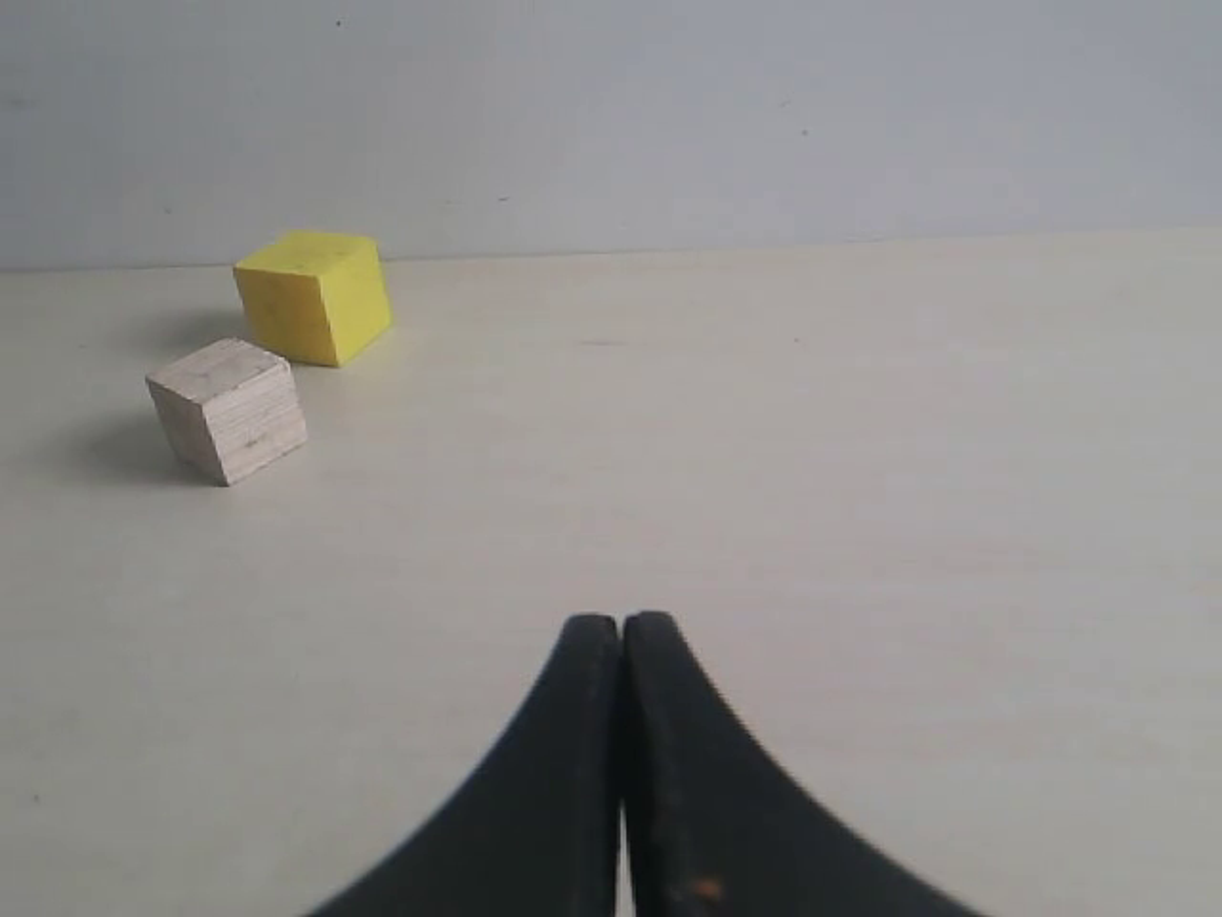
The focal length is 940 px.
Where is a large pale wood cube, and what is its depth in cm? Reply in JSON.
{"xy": [226, 400], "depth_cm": 45.6}
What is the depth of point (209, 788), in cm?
32.6
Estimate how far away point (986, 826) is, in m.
0.30
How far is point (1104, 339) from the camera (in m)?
0.54
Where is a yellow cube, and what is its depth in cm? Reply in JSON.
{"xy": [316, 300], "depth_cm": 54.7}
